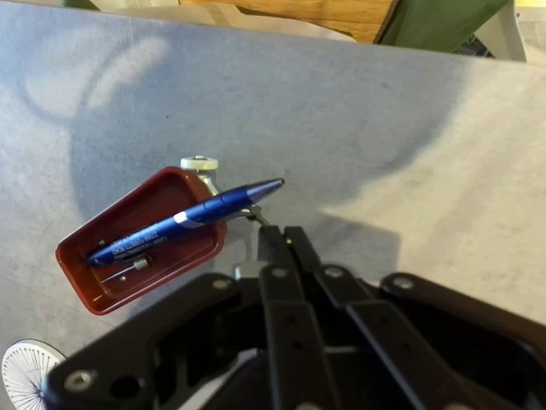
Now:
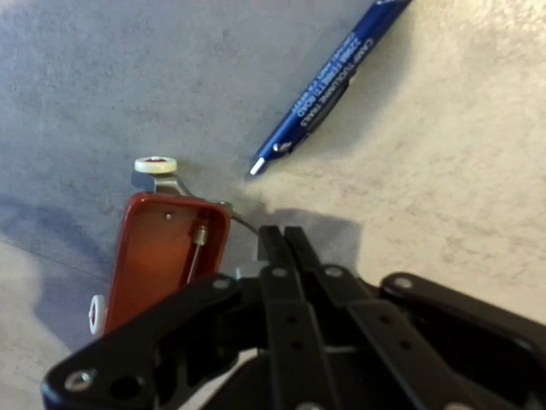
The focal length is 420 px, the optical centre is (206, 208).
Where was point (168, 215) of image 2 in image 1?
hidden
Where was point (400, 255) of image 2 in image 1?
hidden
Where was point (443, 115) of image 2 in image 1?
[492, 237]
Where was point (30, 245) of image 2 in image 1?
hidden
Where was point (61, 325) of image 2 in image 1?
hidden
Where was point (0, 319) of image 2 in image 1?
hidden
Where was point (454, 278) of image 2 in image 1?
hidden
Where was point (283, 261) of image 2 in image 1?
on the gripper
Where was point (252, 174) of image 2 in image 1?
hidden
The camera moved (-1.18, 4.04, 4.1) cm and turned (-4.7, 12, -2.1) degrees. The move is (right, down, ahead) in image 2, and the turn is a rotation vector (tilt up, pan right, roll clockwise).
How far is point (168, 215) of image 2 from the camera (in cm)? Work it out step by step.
In image 1: hidden, so can't triangulate
Depth ≈ 19.8 cm
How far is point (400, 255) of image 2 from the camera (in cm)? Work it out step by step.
In image 1: hidden, so can't triangulate
Depth ≈ 20.6 cm
